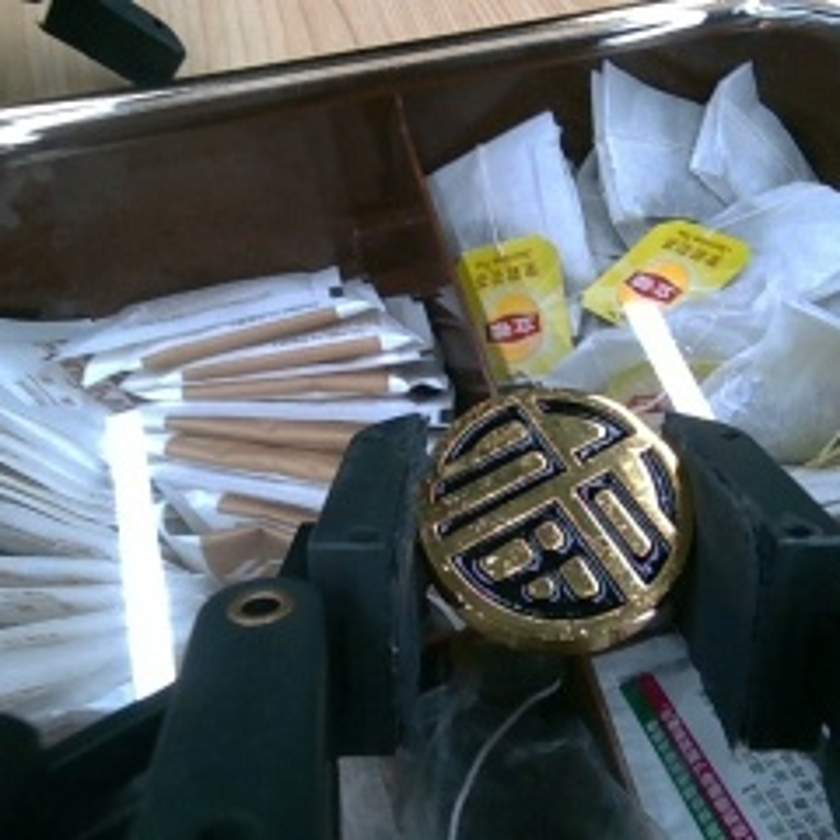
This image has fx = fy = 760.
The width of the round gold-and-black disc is 1.2 inches.
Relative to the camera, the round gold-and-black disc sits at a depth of 3.5 inches.
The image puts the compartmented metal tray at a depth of 6.7 inches.
